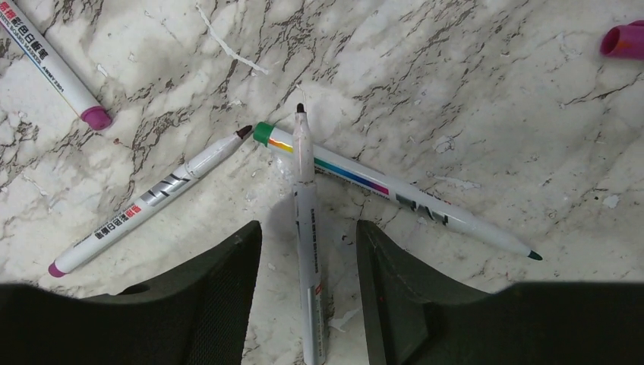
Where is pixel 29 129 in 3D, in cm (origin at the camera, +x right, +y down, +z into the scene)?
(-15.1, -2.9, 16.6)

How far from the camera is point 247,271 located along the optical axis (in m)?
0.116

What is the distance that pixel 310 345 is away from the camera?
162mm

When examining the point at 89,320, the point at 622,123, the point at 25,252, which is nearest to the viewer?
the point at 89,320

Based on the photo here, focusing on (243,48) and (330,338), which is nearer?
(243,48)

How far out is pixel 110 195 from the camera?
16.8 cm

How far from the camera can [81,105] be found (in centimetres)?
15.0

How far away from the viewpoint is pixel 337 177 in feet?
0.494

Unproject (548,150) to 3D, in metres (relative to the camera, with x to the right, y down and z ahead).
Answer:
(0.094, -0.015, 0.136)

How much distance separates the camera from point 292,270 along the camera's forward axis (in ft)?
0.535

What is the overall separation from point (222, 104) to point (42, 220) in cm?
12.2

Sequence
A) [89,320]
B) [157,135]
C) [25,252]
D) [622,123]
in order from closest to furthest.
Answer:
[89,320] → [622,123] → [157,135] → [25,252]

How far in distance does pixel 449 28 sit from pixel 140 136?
0.148m

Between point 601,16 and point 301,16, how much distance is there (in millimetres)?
117

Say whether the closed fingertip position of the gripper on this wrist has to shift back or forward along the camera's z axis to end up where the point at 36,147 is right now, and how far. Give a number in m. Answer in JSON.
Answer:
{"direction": "forward", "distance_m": 0.019}

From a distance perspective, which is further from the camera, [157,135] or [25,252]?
[25,252]

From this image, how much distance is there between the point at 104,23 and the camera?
0.150 m

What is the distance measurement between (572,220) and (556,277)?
2.7 centimetres

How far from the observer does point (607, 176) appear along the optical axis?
0.444 ft

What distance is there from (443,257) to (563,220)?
0.173 feet

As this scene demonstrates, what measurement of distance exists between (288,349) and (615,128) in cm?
18.0

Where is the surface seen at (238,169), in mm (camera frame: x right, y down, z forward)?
(-41, -8, 156)

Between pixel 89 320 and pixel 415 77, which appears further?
pixel 415 77

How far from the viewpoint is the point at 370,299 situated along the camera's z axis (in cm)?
10.7

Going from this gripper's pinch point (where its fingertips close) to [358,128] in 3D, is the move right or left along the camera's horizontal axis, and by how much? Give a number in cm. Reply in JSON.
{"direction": "right", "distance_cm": 2.2}

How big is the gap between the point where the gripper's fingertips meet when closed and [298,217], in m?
0.011

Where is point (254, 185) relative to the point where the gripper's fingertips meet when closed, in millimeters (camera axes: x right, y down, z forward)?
(-26, -19, 7)
